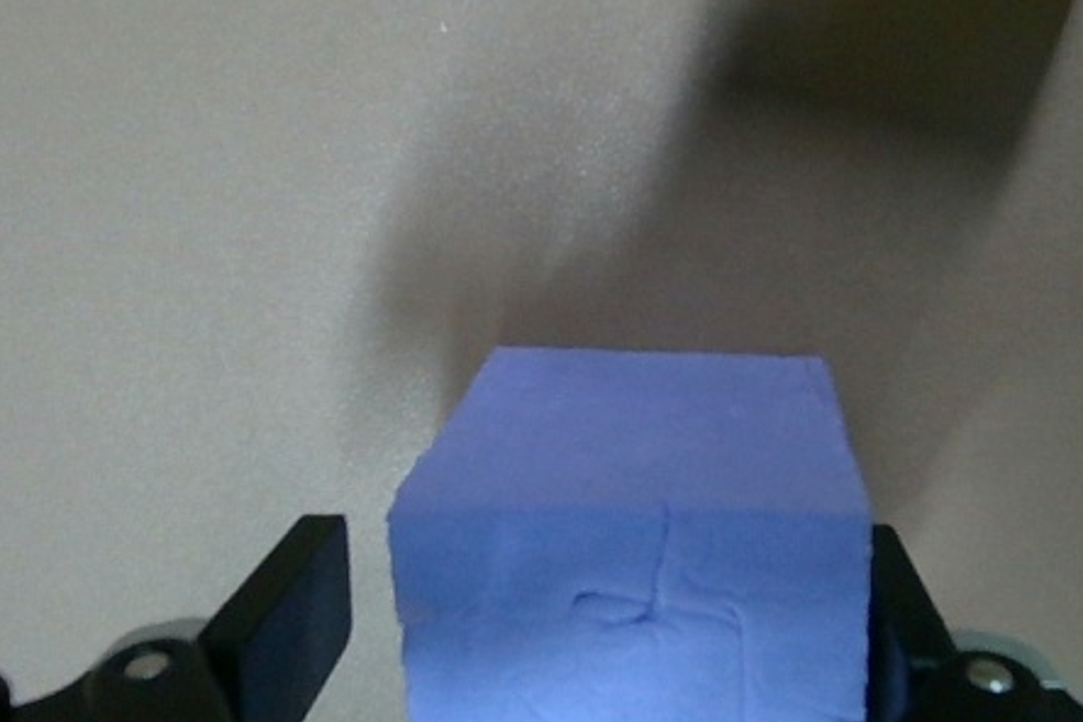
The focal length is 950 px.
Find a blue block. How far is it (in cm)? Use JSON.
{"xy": [630, 535], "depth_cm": 12.1}
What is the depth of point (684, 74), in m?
0.166
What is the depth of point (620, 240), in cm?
17.3
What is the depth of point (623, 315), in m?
0.176
